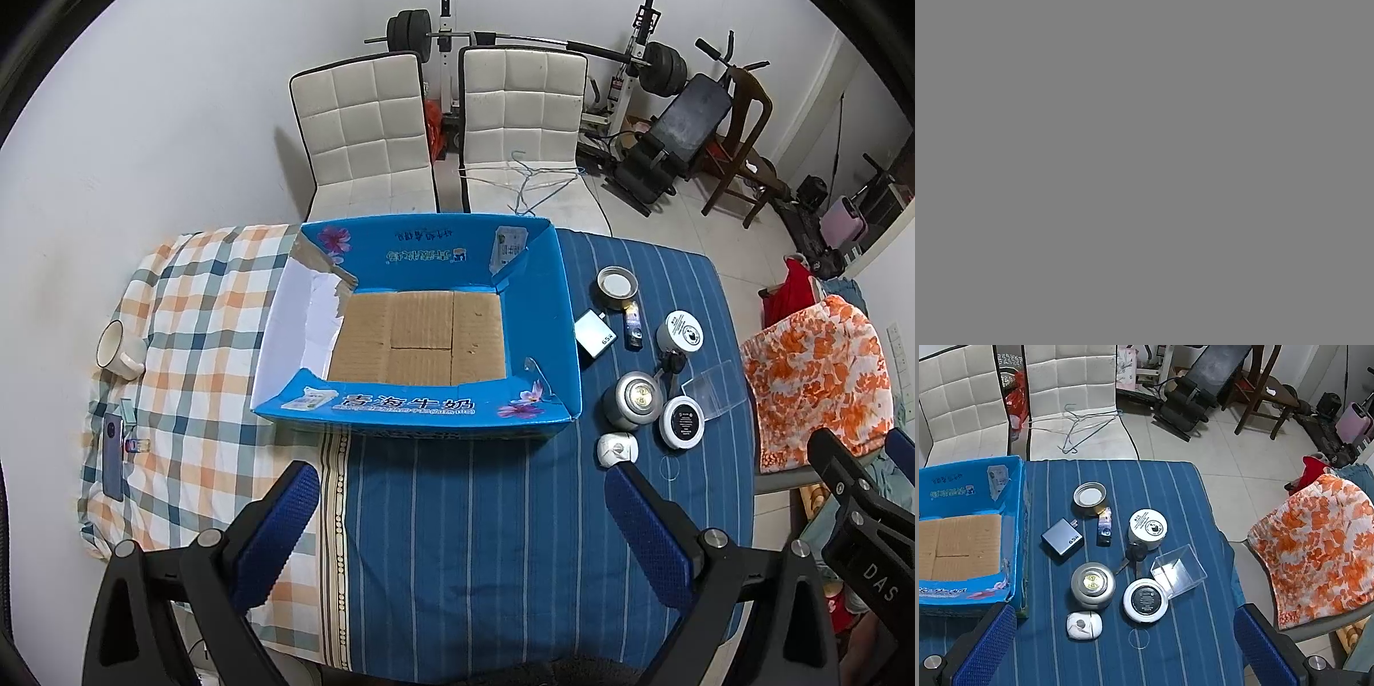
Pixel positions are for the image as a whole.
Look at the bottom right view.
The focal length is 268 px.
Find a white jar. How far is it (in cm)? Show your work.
Position in the image: (1147, 530)
Opposite edges: (1129, 520), (1164, 537)
Size in pixels = sqrt((1164 - 1129)**2 + (537 - 520)**2) = 39 px
Physical size ~ 6.7 cm
Distance = focal length * physical size / size in pixels = 268 * 6.7 / 39 = 46.0 cm
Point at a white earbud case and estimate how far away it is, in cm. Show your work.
Position in the image: (1084, 625)
Opposite edges: (1066, 626), (1102, 626)
Size in pixels = 1102 - 1066 = 36 px
Physical size ~ 5.4 cm
Distance = focal length * physical size / size in pixels = 268 * 5.4 / 36 = 40.2 cm
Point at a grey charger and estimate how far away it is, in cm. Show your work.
Position in the image: (1062, 541)
Opposite edges: (1051, 548), (1074, 528)
Size in pixels = sqrt((1074 - 1051)**2 + (548 - 528)**2) = 30 px
Physical size ~ 5.2 cm
Distance = focal length * physical size / size in pixels = 268 * 5.2 / 30 = 46.5 cm
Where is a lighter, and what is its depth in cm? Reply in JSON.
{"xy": [1105, 531], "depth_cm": 47.7}
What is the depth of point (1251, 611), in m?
0.097
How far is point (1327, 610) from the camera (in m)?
0.515
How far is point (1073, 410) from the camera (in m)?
1.104
